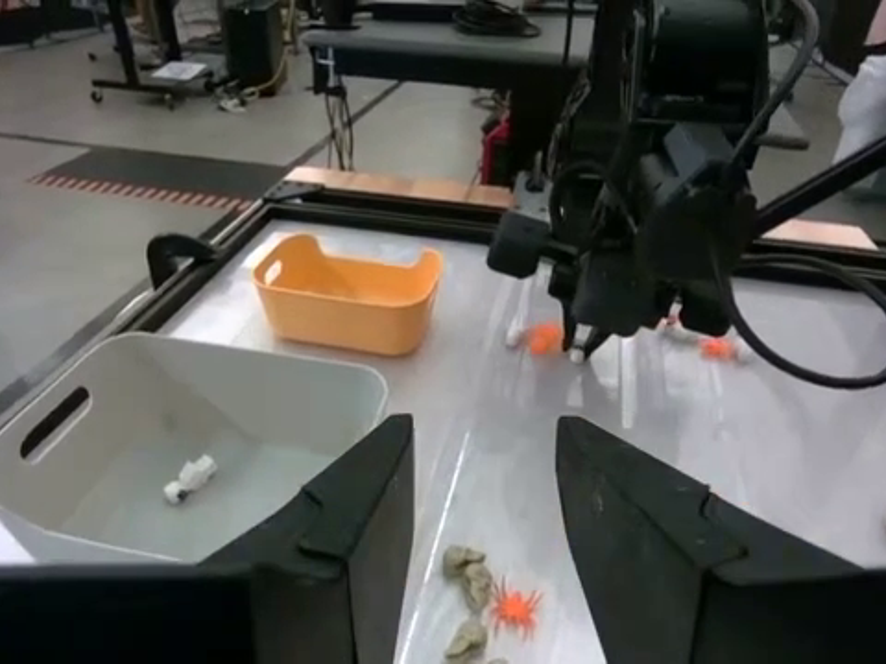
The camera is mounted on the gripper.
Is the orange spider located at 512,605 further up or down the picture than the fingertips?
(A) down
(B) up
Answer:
A
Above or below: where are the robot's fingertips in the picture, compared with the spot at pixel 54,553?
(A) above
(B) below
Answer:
A
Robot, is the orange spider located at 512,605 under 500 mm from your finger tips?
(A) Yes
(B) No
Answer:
A
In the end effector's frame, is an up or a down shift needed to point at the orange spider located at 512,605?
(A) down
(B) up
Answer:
A
